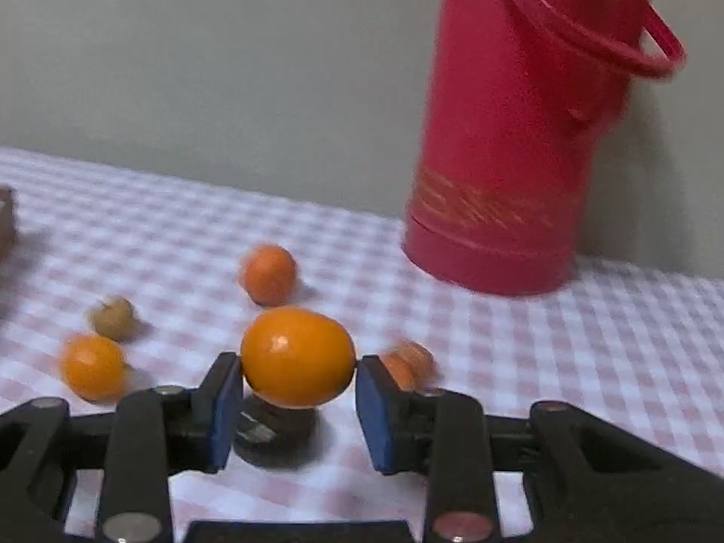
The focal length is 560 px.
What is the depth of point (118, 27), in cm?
58.3
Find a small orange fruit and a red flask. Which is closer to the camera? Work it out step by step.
Small orange fruit: at (269, 269), depth ≈ 35.6 cm
Red flask: at (545, 13), depth ≈ 28.5 cm
Compare the depths: 28.5 < 35.6
Answer: red flask
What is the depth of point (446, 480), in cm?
6.8
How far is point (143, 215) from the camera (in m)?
0.49
